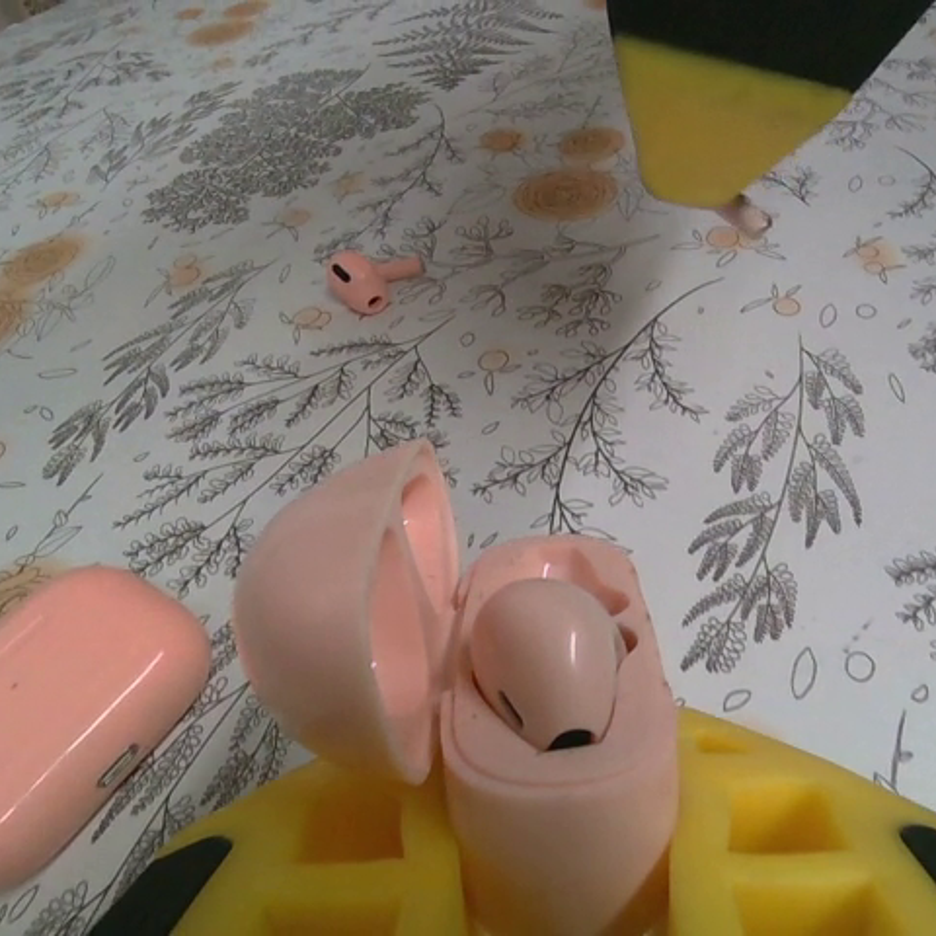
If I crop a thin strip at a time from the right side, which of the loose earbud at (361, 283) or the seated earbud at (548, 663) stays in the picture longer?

The loose earbud

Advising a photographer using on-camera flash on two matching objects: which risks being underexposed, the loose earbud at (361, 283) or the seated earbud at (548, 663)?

The loose earbud

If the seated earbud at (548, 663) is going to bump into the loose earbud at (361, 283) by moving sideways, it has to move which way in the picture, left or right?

Left

